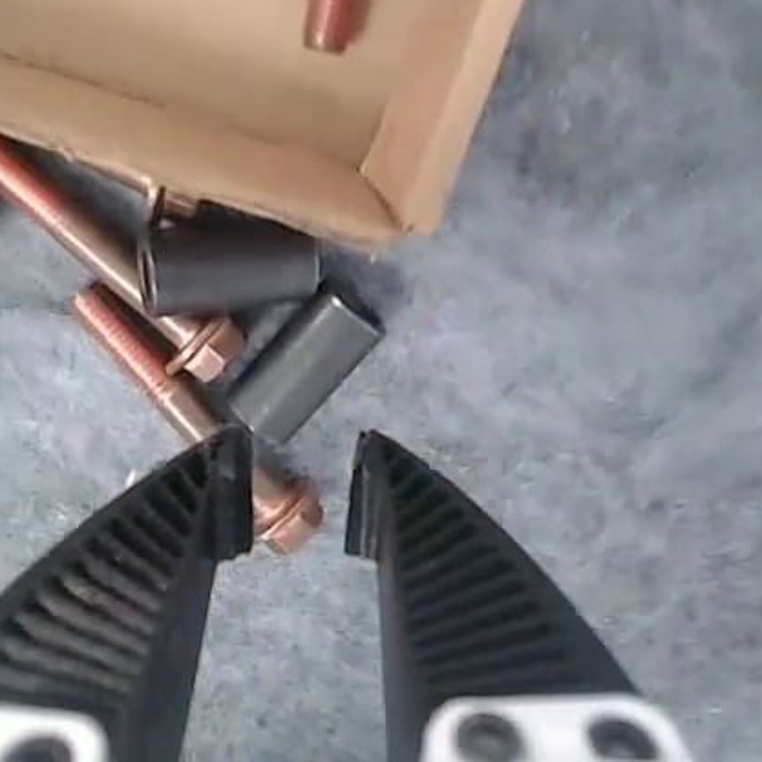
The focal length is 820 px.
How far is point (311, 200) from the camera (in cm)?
13.8
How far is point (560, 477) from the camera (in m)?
0.197
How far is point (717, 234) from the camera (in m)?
0.179
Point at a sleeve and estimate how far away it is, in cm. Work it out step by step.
Location: (304, 364)
Edge pixels: (275, 339), (333, 391)
Apparent span = sqrt((333 - 275)^2 + (391 - 339)^2) = 78 px
Physical span: about 1.7 cm
Distance = focal length * physical span / apparent span = 820 * 1.7 / 78 = 17.9 cm
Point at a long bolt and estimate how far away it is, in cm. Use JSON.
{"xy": [59, 214], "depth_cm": 17.2}
